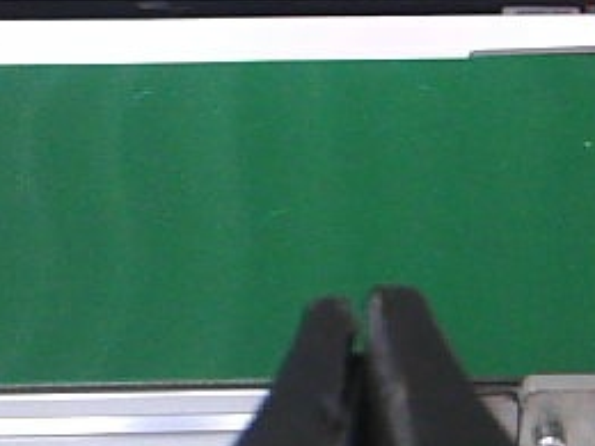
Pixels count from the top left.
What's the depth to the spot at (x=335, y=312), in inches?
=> Approx. 4.3 inches.
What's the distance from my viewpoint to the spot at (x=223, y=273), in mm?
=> Approx. 292 millimeters.
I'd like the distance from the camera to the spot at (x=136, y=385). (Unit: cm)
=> Approx. 26.4 centimeters.
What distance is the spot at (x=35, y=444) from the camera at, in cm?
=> Approx. 27.1 centimeters.
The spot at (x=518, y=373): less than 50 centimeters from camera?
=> Yes.
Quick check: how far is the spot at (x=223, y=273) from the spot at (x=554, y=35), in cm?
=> Approx. 29.5 centimeters.
